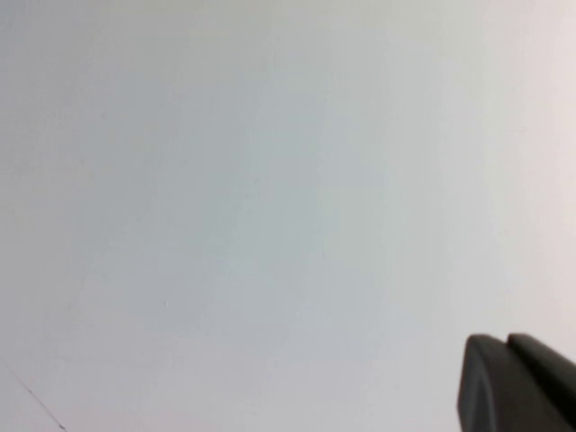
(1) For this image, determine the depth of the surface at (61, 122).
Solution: In this image, the depth of the surface at (61, 122) is roughly 545 mm.
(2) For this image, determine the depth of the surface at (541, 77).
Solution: In this image, the depth of the surface at (541, 77) is roughly 573 mm.
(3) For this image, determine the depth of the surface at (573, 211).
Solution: In this image, the depth of the surface at (573, 211) is roughly 577 mm.
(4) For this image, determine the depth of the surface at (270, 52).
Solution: In this image, the depth of the surface at (270, 52) is roughly 557 mm.
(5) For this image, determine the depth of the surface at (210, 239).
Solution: In this image, the depth of the surface at (210, 239) is roughly 562 mm.
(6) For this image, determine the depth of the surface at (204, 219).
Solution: In this image, the depth of the surface at (204, 219) is roughly 562 mm.
